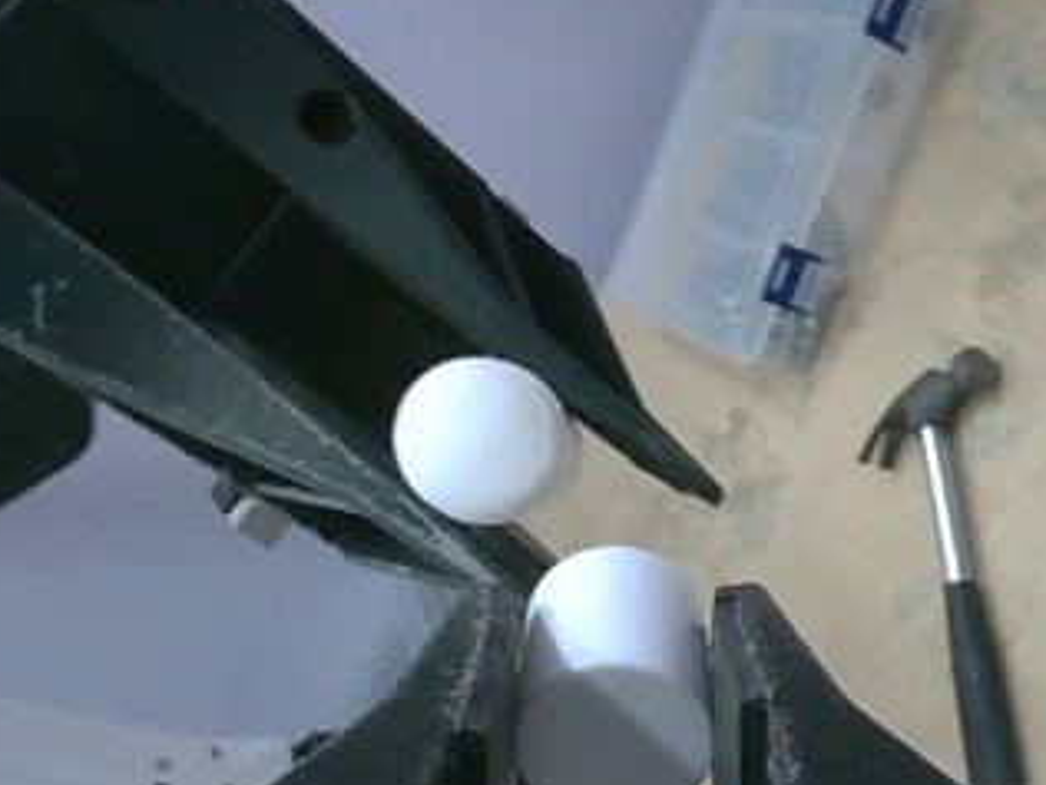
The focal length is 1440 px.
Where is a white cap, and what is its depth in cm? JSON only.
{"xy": [488, 442], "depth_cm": 15.9}
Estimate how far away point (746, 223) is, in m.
0.65
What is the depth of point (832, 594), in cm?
59.4
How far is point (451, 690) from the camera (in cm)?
12.2
